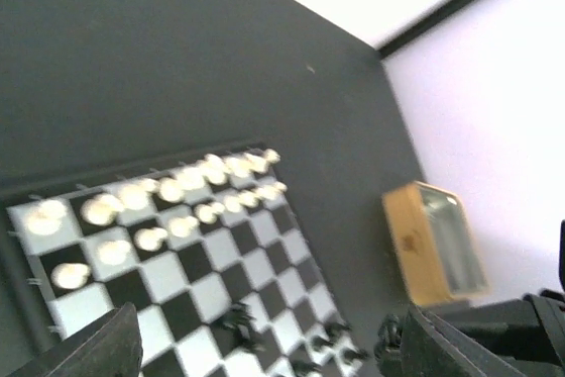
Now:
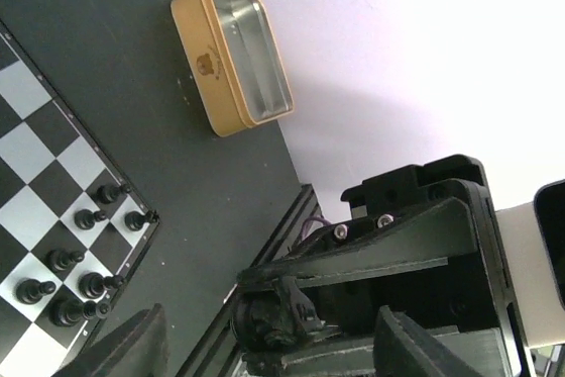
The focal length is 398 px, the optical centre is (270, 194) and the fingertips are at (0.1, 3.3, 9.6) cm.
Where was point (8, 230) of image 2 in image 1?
[278, 337]
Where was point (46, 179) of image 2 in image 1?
[301, 308]
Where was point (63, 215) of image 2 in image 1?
[306, 336]
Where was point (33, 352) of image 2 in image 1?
out of view
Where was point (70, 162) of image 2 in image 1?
[314, 299]
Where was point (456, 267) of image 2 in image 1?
out of view
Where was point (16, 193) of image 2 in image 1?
[285, 313]
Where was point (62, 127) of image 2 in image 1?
[313, 274]
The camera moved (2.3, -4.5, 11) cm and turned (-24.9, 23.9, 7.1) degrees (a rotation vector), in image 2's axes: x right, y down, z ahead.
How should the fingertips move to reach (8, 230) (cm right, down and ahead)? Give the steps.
Same point in image 1: (278, 337)
Lens distortion: small
Without the rotation = (278, 337) rotated by (24.9, -23.9, -7.1) degrees = (113, 169)
Parallax in x = 113 - 8 = 105 px
Pixels from centre = 113 - 270 = -157 px
Depth = (focal length · move right - pixels from centre · move ahead) / parallax = (398 · 2.3 - (-157) · 11) / 105 = (915.4 - (-1727)) / 105 = 2642.4 / 105 = 25.2 cm
Right of the camera ≈ -16.8 cm
Down from the camera ≈ 2.3 cm
Offset = (right, down, depth) - fingertips = (-16.8, 2.3, 25.2) - (0.1, 3.3, 9.6) = (-16.9, -1.0, 15.6) cm
Between the fingers? no
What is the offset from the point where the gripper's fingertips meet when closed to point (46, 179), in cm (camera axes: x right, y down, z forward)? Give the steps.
Same point in image 1: (301, 308)
Lens distortion: small
Without the rotation = (301, 308) rotated by (24.9, -23.9, -7.1) degrees = (132, 137)
Parallax in x = 132 - 46 = 86 px
Pixels from centre = 132 - 270 = -138 px
Depth = (focal length · move right - pixels from centre · move ahead) / parallax = (398 · 2.3 - (-138) · 11) / 86 = (915.4 - (-1518)) / 86 = 2433.4 / 86 = 28.3 cm
Right of the camera = (x - centre x) · depth / focal length = (46 - 270) · 28.3 / 398 = -15.9 cm
Down from the camera = (y - centre y) · depth / focal length = (179 - 194) · 28.3 / 398 = -1.1 cm
Offset = (right, down, depth) - fingertips = (-15.9, -1.1, 28.3) - (0.1, 3.3, 9.6) = (-16.0, -4.4, 18.7) cm
Between the fingers? no
